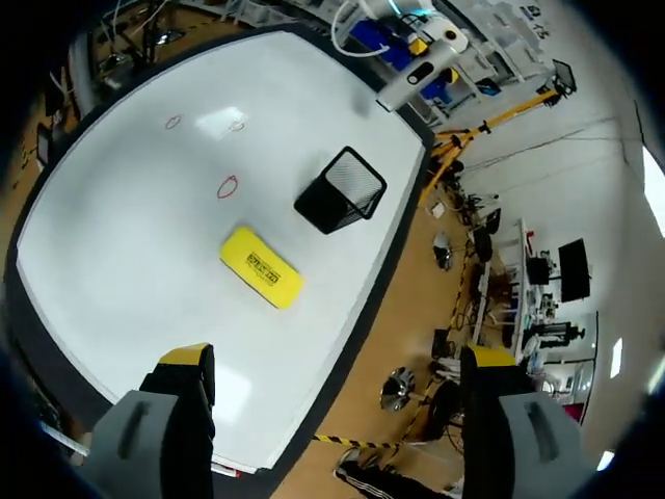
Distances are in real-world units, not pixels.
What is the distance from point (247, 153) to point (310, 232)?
6.23 inches

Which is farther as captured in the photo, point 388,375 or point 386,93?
point 388,375

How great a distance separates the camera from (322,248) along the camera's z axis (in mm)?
329

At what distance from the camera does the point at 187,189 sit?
0.234m

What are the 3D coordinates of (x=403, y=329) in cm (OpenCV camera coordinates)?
(47.6, 53.9, 147.5)

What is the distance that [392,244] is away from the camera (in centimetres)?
41.5

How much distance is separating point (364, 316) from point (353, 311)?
0.091 ft

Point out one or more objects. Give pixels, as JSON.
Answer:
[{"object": "black mesh cup", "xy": [340, 189]}]

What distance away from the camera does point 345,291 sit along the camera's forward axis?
33.7 centimetres

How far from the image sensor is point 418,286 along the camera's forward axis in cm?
163.0

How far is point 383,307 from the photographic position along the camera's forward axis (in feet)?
4.632

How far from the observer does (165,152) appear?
0.217 meters

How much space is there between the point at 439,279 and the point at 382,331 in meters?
0.798

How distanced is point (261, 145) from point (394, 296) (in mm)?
1365

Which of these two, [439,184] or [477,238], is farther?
[439,184]

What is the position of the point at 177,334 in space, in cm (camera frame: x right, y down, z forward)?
(-19.5, 9.7, 20.0)

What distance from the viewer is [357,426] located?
1.133 m

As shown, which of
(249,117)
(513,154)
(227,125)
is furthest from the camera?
(513,154)
